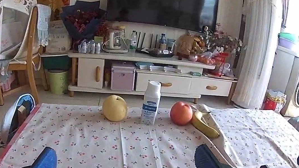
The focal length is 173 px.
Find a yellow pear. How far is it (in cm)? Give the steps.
Pixel: (114, 107)
Edge pixels: (114, 94), (114, 121)
Span in the image = 121 - 94 = 27 px
True span ~ 8.4 cm
Distance from the camera = focal length * true span / span in the image = 173 * 8.4 / 27 = 53.8 cm
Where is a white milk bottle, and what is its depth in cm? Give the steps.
Pixel: (150, 102)
Edge pixels: (147, 124), (155, 81)
Span in the image = sqrt((155 - 147)**2 + (124 - 81)**2) = 44 px
True span ~ 14.1 cm
Distance from the camera = focal length * true span / span in the image = 173 * 14.1 / 44 = 55.4 cm
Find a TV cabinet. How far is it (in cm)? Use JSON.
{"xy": [150, 76], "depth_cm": 159.1}
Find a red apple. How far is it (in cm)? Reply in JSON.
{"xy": [181, 113], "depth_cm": 54.1}
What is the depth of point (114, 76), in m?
1.55
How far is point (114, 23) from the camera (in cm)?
164.4
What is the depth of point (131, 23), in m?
1.66
